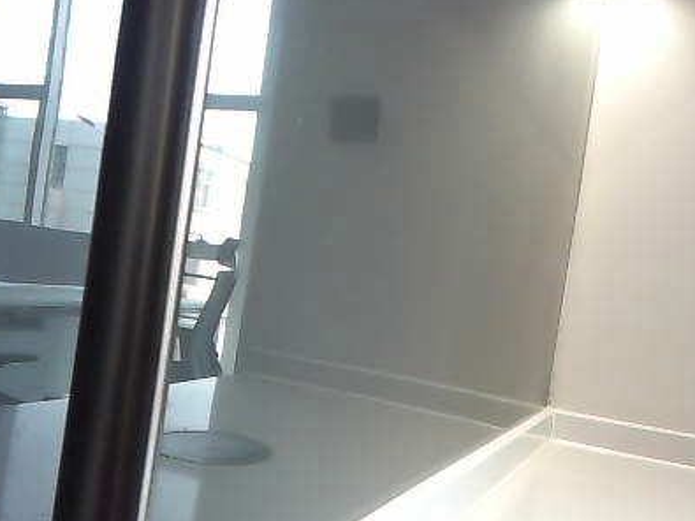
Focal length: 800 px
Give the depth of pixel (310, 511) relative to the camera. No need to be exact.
Approximately 52 centimetres.
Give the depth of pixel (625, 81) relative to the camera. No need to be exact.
Approximately 129 centimetres.
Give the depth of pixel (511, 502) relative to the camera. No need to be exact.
Approximately 92 centimetres.
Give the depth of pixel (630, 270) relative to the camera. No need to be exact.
Approximately 128 centimetres.
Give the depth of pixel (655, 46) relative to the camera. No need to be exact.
Approximately 128 centimetres.
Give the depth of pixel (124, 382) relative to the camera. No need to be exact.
Approximately 19 centimetres.
